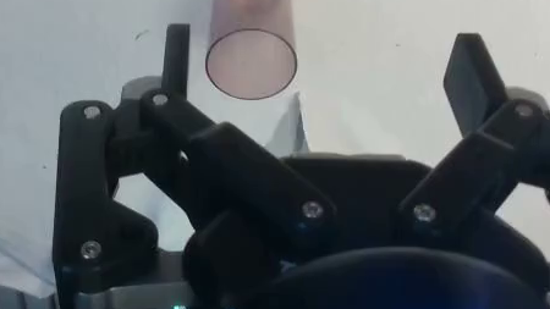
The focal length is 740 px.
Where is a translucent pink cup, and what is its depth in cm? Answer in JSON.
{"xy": [252, 31], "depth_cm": 53.2}
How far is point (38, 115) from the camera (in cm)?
73.6
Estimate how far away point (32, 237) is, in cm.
88.4
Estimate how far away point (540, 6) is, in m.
0.615
